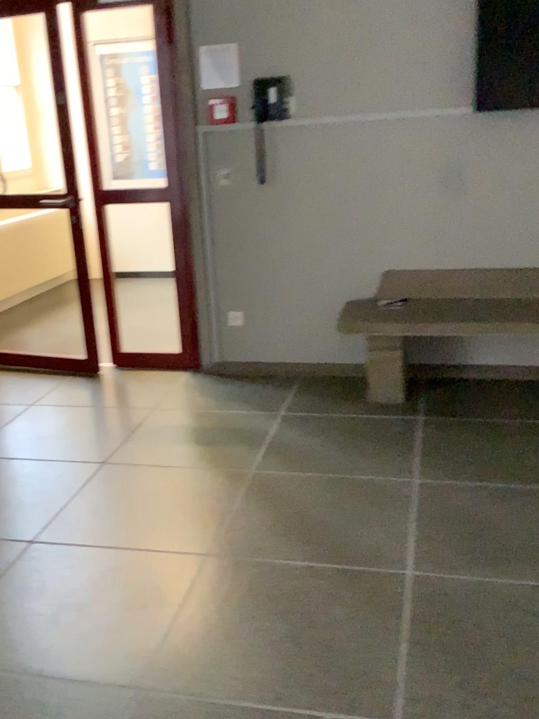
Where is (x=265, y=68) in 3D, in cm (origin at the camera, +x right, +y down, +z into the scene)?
(-2, -153, 416)

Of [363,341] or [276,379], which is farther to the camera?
[276,379]

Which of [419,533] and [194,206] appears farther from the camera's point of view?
[194,206]

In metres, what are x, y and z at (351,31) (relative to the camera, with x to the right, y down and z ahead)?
(0.42, -1.66, 4.00)

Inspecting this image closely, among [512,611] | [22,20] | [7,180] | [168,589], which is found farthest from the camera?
[7,180]

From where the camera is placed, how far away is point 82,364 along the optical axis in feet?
15.7

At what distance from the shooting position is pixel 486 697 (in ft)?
6.74

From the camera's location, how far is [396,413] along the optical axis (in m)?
3.95

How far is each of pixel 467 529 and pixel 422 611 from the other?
0.53m

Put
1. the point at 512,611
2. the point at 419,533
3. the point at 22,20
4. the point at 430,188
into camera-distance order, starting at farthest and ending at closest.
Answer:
the point at 22,20 > the point at 430,188 > the point at 419,533 > the point at 512,611

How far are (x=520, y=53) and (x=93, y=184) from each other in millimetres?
2377

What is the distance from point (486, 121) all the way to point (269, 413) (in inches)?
72.0

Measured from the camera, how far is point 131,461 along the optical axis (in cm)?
355

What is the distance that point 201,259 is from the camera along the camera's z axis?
4.55m

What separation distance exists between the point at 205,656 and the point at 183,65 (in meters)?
3.13

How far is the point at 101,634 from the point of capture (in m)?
2.36

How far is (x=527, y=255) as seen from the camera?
164 inches

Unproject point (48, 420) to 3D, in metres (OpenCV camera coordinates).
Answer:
(-1.14, 0.32, 4.05)

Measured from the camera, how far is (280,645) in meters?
2.28

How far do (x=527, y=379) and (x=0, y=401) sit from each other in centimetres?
286

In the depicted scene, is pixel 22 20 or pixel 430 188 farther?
pixel 22 20

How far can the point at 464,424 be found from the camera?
3.78 metres

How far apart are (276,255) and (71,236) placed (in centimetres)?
124
